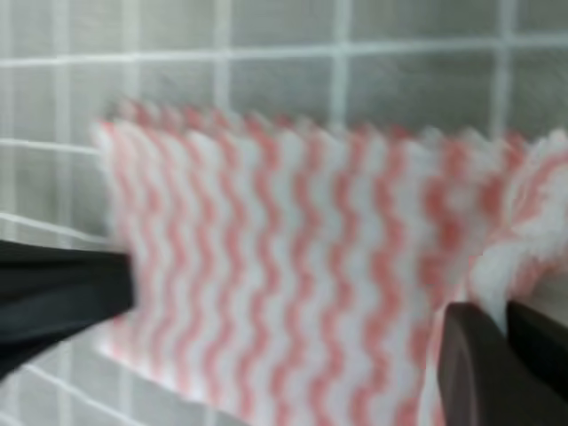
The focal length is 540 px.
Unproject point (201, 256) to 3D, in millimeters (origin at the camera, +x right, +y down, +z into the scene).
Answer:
(-28, 11, 203)

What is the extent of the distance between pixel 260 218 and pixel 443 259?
0.07 m

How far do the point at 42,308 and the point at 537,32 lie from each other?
0.563 feet

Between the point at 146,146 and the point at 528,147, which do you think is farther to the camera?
the point at 146,146

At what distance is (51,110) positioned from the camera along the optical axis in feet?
0.83

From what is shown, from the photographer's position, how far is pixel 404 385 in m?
0.16

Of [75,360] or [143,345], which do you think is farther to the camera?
[75,360]

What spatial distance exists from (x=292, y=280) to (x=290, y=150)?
0.141 feet

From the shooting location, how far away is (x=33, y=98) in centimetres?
26.2

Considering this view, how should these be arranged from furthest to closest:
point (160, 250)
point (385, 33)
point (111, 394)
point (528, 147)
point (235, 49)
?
1. point (111, 394)
2. point (160, 250)
3. point (235, 49)
4. point (385, 33)
5. point (528, 147)

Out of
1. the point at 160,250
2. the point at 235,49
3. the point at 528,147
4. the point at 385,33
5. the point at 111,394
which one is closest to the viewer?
the point at 528,147

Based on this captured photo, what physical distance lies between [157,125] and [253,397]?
110mm

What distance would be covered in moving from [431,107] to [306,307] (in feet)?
0.24

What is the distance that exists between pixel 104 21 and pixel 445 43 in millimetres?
145

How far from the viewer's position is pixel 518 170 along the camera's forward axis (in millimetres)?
135

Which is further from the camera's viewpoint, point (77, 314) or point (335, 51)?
point (77, 314)

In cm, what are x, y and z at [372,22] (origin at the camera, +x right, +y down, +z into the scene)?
(2.9, -6.1, 16.0)

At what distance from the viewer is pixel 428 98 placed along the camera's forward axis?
0.15m

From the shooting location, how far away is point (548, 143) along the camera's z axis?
0.13 m

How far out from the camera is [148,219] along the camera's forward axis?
21.9 centimetres

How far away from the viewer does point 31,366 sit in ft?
0.94

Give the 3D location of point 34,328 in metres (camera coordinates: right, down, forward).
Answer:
(-0.082, 0.034, 0.185)

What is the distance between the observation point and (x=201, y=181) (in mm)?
199
